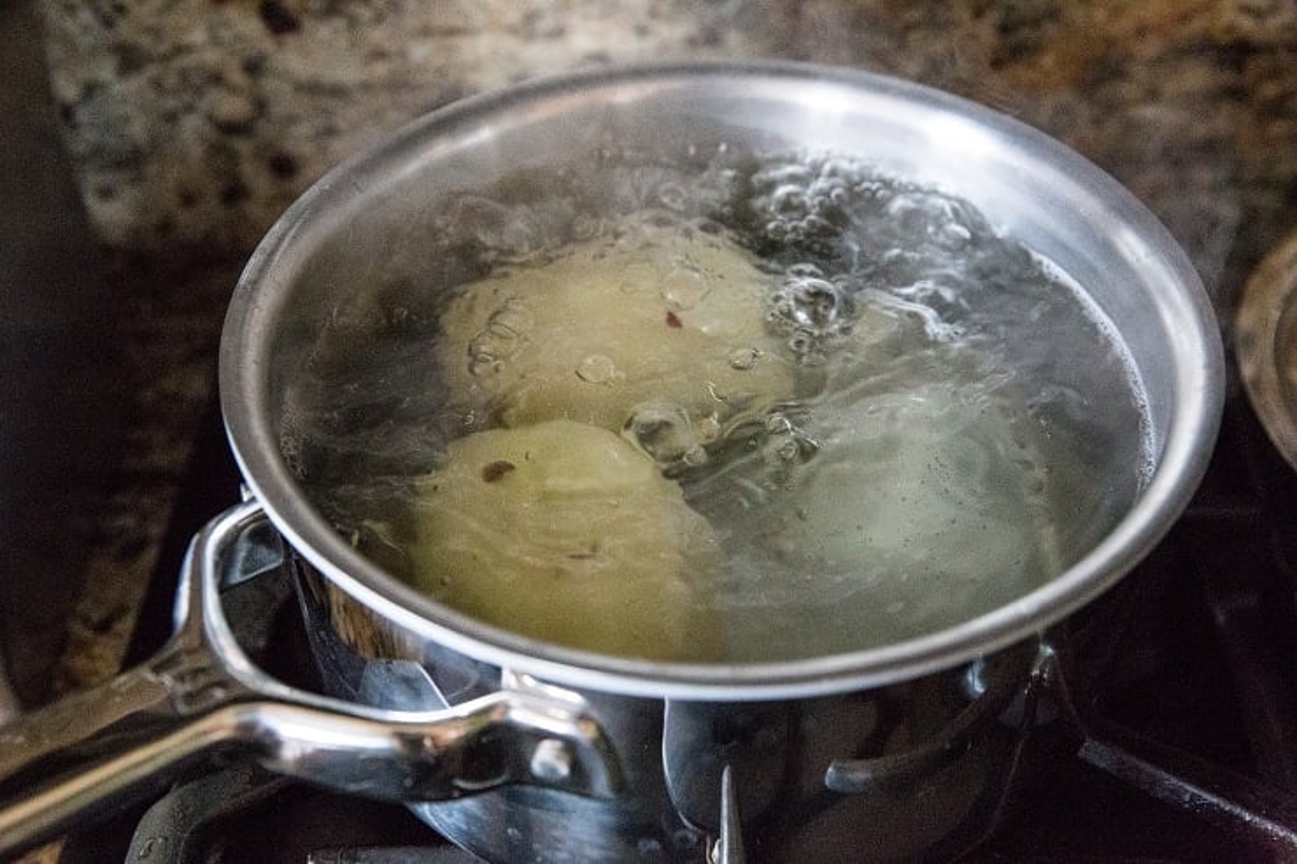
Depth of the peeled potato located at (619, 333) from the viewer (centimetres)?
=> 45.2 cm
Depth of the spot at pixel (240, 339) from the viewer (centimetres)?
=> 40.3 cm
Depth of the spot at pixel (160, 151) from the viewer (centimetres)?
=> 54.3 cm
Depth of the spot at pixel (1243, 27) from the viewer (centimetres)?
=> 51.2 cm
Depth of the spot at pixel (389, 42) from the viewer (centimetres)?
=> 52.8 cm
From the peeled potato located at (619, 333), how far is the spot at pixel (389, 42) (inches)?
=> 5.1 in
